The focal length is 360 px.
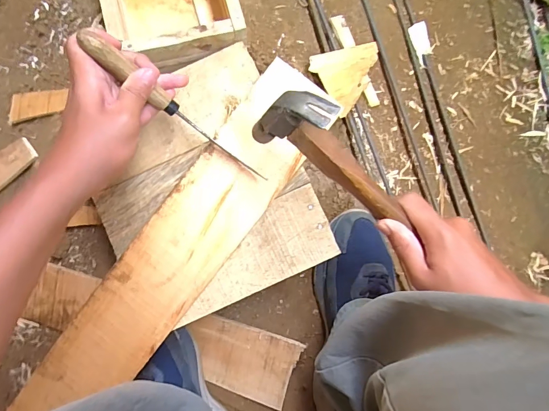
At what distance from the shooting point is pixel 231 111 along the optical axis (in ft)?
1.34

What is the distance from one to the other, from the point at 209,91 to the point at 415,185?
369 millimetres

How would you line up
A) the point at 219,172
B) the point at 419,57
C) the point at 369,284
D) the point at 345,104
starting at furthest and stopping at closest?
the point at 419,57
the point at 345,104
the point at 369,284
the point at 219,172

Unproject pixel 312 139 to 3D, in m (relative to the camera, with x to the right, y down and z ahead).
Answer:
(0.032, -0.056, 0.309)

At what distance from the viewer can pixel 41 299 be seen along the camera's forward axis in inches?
20.97

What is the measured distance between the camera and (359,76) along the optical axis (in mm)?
550

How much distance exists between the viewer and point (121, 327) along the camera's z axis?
40.5 cm

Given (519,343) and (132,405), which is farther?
(132,405)

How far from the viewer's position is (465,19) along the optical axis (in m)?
0.63

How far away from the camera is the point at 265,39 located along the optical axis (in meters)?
0.51

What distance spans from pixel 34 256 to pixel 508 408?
0.998 feet

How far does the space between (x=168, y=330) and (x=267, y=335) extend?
0.14m

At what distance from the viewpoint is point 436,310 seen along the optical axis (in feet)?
0.84

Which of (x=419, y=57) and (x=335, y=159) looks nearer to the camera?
(x=335, y=159)

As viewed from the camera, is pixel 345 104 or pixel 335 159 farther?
pixel 345 104

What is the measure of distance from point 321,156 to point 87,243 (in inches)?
15.44

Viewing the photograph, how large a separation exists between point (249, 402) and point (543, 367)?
430 mm

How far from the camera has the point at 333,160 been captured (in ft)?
1.02

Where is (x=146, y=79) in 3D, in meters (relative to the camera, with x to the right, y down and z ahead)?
(-0.115, -0.113, 0.323)

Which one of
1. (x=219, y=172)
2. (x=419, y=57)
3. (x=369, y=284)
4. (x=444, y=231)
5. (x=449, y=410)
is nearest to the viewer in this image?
(x=449, y=410)

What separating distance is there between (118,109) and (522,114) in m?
0.66

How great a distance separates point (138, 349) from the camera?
0.41 m

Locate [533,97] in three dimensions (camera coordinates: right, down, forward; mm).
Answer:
(455, -190, 635)
